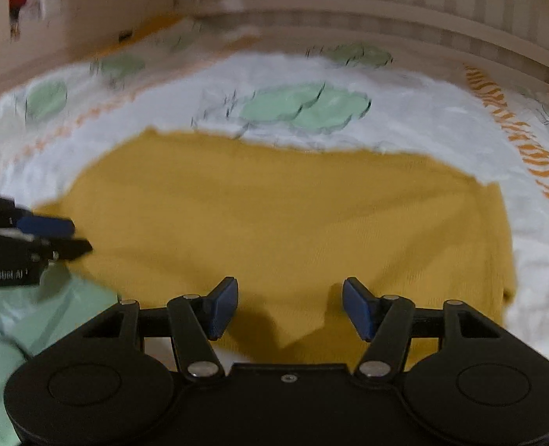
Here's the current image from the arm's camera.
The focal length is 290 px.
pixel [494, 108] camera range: 50 cm
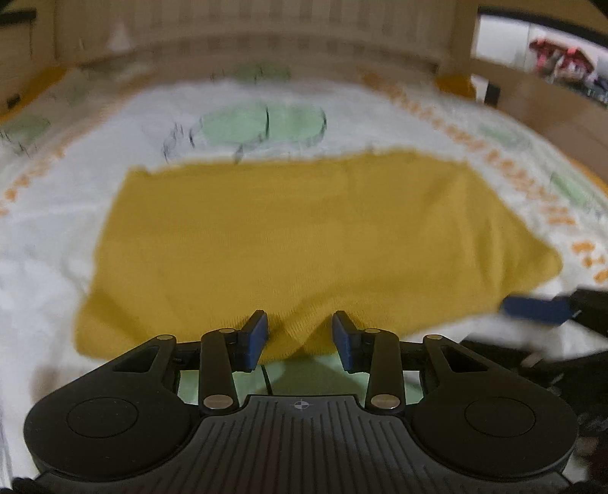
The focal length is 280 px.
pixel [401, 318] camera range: 16 cm
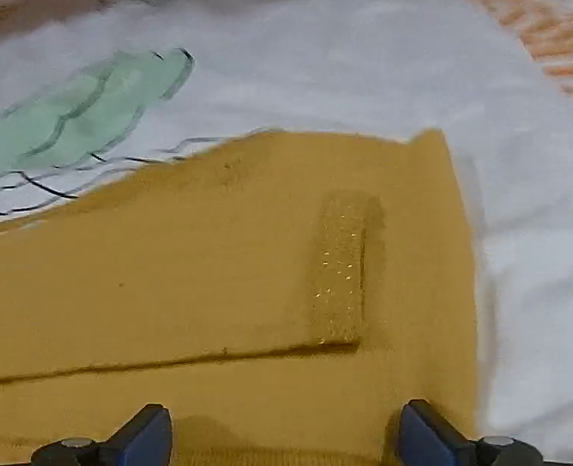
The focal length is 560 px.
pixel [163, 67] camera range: 47 cm
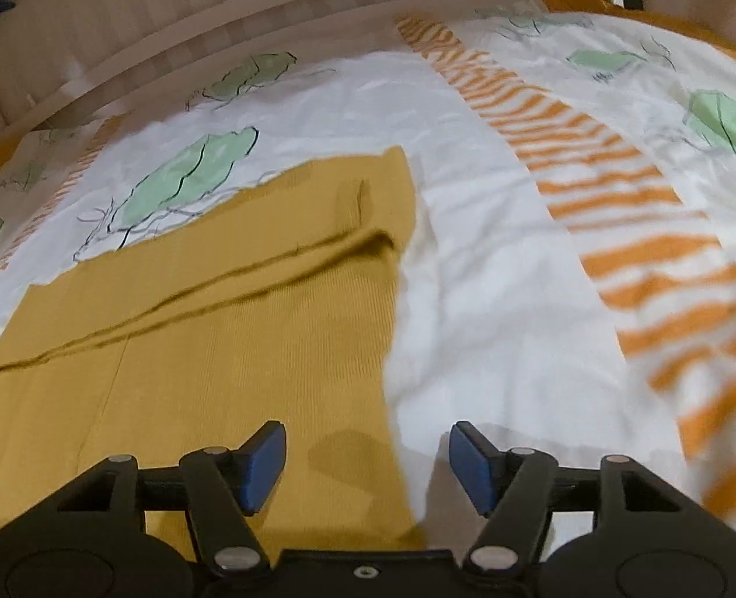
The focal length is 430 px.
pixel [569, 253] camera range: 22 cm
